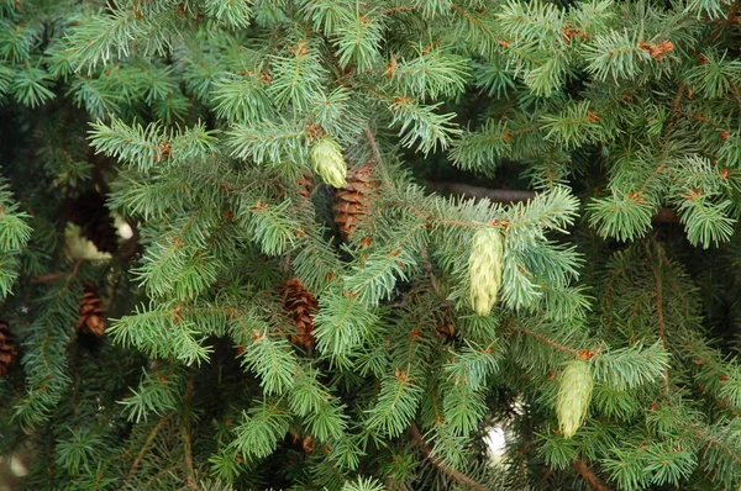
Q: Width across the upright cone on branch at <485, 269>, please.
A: 23 mm.
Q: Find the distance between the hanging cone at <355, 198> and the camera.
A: 1069 mm.
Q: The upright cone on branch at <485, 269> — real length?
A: 60 mm.
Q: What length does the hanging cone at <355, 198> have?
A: 63 mm.
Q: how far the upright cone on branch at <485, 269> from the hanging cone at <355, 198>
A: 185 mm.
